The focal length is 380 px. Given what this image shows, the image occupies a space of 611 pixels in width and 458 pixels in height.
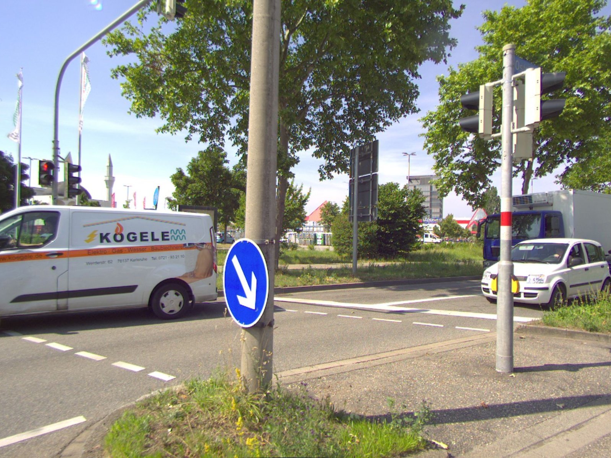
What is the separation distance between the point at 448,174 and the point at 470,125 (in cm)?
1846

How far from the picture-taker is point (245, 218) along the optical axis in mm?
21541

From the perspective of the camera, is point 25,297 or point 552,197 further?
point 552,197

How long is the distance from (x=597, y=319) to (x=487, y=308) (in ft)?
6.53

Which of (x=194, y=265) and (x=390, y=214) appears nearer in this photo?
(x=194, y=265)

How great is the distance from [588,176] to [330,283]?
27.2m

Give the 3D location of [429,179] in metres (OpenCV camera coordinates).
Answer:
(7.10, -2.73, 21.98)

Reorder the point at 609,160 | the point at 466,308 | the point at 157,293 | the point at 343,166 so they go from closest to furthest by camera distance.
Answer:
the point at 157,293 → the point at 466,308 → the point at 343,166 → the point at 609,160

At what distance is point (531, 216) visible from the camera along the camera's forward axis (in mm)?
15045

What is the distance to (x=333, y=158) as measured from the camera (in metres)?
17.5

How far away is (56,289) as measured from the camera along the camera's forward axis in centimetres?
572

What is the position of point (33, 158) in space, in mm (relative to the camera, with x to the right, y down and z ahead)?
(-6103, -1529, 8199)

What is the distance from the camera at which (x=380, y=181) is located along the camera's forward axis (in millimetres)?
26619

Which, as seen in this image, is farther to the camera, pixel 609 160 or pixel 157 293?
pixel 609 160

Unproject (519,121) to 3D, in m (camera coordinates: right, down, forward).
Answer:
(2.30, -1.12, 4.16)

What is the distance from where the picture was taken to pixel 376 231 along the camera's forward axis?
25.4m

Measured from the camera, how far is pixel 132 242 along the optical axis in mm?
6394

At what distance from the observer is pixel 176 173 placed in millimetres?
26683

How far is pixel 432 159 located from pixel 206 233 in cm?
1993

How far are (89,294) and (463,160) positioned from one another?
2085 centimetres

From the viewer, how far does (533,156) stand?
23524 mm

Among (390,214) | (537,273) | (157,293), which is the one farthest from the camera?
(390,214)

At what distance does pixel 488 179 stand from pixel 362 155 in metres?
12.9
